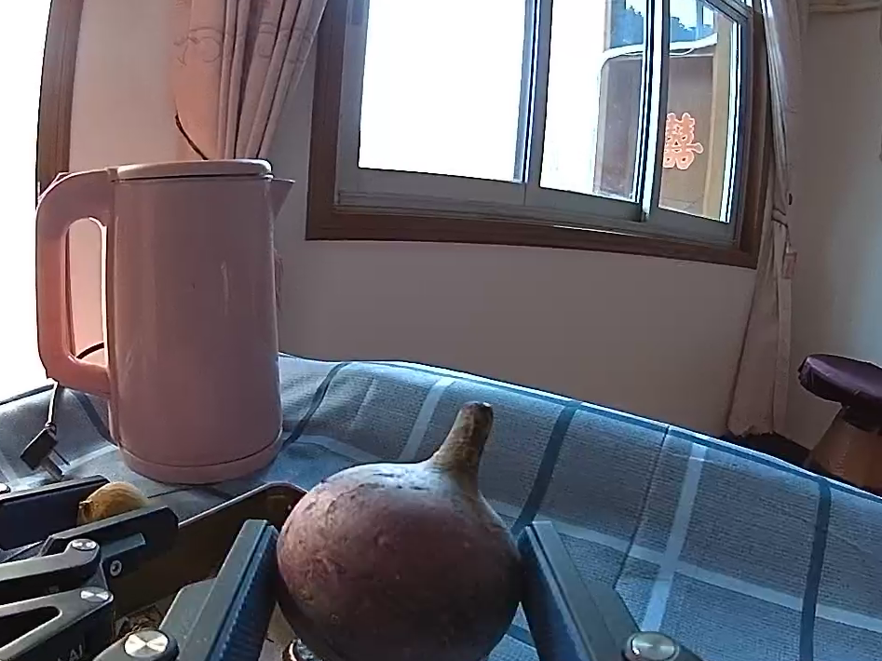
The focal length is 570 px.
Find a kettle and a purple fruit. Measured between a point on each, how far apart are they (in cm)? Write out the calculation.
Kettle: at (189, 381), depth ≈ 38.1 cm
Purple fruit: at (396, 558), depth ≈ 9.3 cm
Gap in the image plane ≈ 14.6 cm
Depth gap = 38.1 - 9.3 = 28.8 cm
Distance = √(gap in the image plane² + depth gap²) = √(14.6² + 28.8²) = 32.3 cm
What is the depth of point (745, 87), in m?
1.689
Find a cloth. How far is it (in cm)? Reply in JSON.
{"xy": [768, 566], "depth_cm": 29.9}
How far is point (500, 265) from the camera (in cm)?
137.3
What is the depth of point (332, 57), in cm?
102.0
